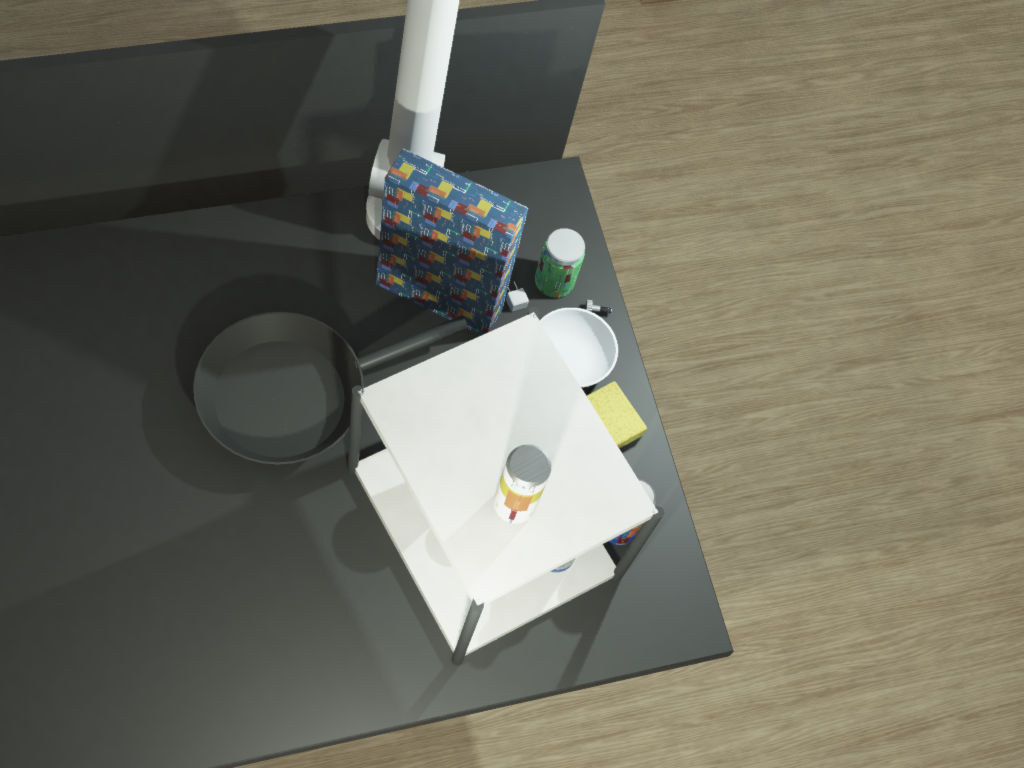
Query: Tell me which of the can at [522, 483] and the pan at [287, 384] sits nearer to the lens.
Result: can
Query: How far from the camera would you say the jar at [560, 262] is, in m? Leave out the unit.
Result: 2.07
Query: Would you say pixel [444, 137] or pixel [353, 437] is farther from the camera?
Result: pixel [444, 137]
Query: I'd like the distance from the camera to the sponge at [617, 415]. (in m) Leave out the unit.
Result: 2.06
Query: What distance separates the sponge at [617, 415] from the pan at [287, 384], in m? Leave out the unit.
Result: 0.49
